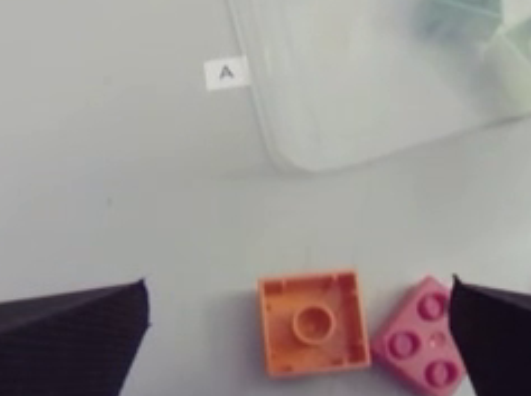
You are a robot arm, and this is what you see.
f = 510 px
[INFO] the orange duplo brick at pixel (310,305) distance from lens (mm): 155
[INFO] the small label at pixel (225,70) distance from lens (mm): 209
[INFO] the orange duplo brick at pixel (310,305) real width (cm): 3
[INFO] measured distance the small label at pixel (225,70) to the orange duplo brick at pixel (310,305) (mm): 105
